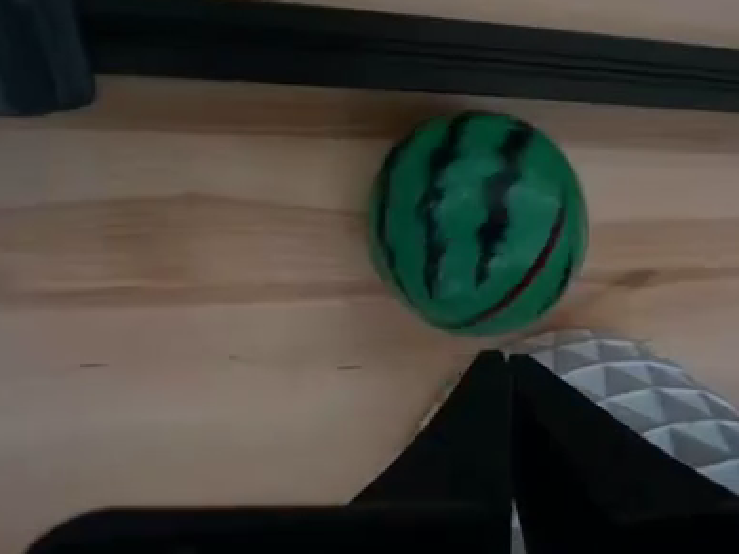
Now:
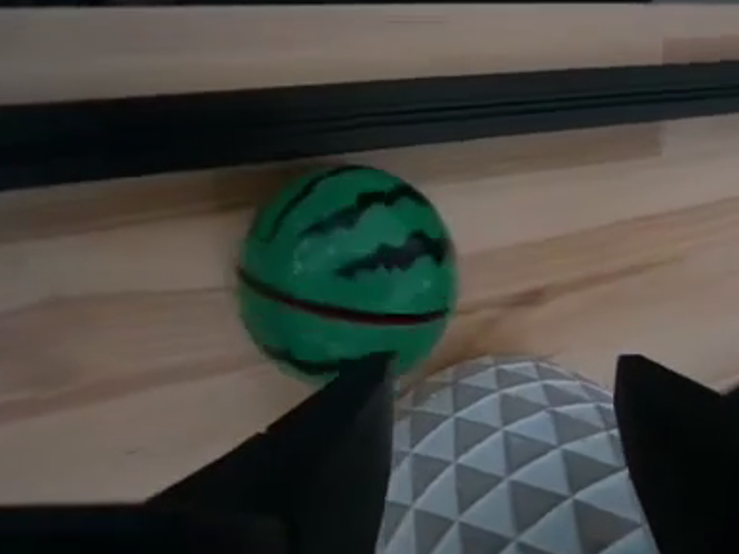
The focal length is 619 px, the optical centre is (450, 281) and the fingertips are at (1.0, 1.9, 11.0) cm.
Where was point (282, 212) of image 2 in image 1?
[423, 147]
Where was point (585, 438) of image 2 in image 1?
[693, 422]
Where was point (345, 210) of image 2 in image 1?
[486, 156]
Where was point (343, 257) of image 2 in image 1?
[476, 203]
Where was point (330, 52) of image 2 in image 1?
out of view
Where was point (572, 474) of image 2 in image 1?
[681, 452]
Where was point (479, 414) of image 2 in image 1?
[582, 380]
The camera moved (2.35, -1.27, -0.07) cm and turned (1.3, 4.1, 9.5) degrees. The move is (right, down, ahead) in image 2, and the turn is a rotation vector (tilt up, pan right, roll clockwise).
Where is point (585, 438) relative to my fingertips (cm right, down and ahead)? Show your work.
Same point in image 1: (693, 422)
Lens distortion: small
Without the rotation = (693, 422) rotated by (-1.3, -4.1, -9.5) degrees = (665, 395)
Disparity in x = 665 − 585 = 80 px
Pixels from centre = 665 − 450 = 215 px
Depth = (focal length × move right − pixels from centre × move ahead) ÷ disparity = (619 × 2.35 − 215 × (-0.07)) ÷ 80 = (1454.65 − (-15.05)) ÷ 80 = 1469.7 ÷ 80 = 18.4 cm
Right of the camera = (x − centre x) × depth ÷ focal length = (585 − 450) × 18.4 ÷ 619 = 4.0 cm
Down from the camera = (y − centre y) × depth ÷ focal length = (438 − 281) × 18.4 ÷ 619 = 4.7 cm
Offset = (right, down, depth) − fingertips = (4.0, 4.7, 18.4) − (1.0, 1.9, 11.0) = (3.0, 2.8, 7.4) cm
Is that point where the fingertips would close? no
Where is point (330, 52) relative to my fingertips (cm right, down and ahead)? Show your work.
Same point in image 1: out of view, so can't triangulate
Depth by eye ≈ 18.4 cm
Right of the camera = (x − centre x) × depth ÷ focal length = (330 − 450) × 18.4 ÷ 619 = -3.6 cm
Down from the camera = (y − centre y) × depth ÷ focal length = (52 − 281) × 18.4 ÷ 619 = -6.8 cm
Offset = (right, down, depth) − fingertips = (-3.6, -6.8, 18.4) − (1.0, 1.9, 11.0) = (-4.6, -8.7, 7.4) cm
Is that point where the fingertips would close? no
